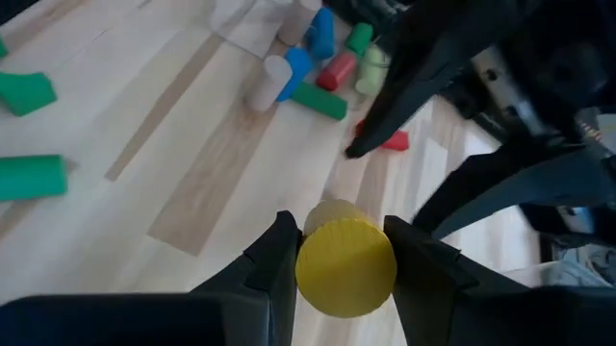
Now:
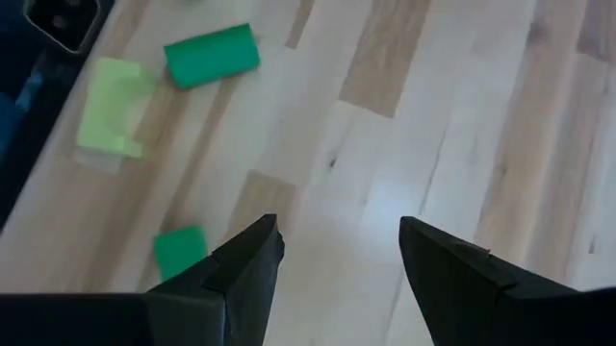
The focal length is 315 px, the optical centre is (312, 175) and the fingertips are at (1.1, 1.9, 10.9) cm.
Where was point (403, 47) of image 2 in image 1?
[219, 194]
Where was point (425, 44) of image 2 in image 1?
[239, 194]
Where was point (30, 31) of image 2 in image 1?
out of view
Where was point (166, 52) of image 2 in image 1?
out of view
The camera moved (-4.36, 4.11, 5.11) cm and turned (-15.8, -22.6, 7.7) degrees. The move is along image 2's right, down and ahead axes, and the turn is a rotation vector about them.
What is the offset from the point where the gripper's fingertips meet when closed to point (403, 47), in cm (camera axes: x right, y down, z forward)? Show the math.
In image 1: (219, 194)
Lens distortion: small
Without the rotation = (219, 194) rotated by (15.8, 22.6, -7.7) degrees = (343, 110)
Shift in y = 110 − 47 = 63 px
Pixels from centre = 110 − 175 = -65 px
Depth = (focal length × move down − pixels from centre × move ahead) / shift = (315 × 4.11 − (-65) × 5.11) / 63 = (1294.65 − (-332.15)) / 63 = 1626.8 / 63 = 25.8 cm
Right of the camera = (x − centre x) × depth / focal length = (403 − 312) × 25.8 / 315 = 7.5 cm
Down from the camera = (y − centre y) × depth / focal length = (47 − 175) × 25.8 / 315 = -10.5 cm
Offset = (right, down, depth) − fingertips = (7.5, -10.5, 25.8) − (1.1, 1.9, 10.9) = (6.4, -12.4, 14.9) cm
Between the fingers? no
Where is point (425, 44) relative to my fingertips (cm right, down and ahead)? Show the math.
In image 1: (239, 194)
Lens distortion: small
Without the rotation = (239, 194) rotated by (15.8, 22.6, -7.7) degrees = (362, 107)
Shift in x = 362 − 425 = -63 px
Pixels from centre = 362 − 312 = 50 px
Depth = (focal length × move right − pixels from centre × move ahead) / shift = (315 × (-4.36) − 50 × 5.11) / (-63) = (-1373.4 − 255.5) / (-63) = -1628.9 / (-63) = 25.9 cm
Right of the camera ≈ 9.4 cm
Down from the camera ≈ -10.9 cm
Offset = (right, down, depth) − fingertips = (9.4, -10.9, 25.9) − (1.1, 1.9, 10.9) = (8.3, -12.8, 15.0) cm
Between the fingers? no
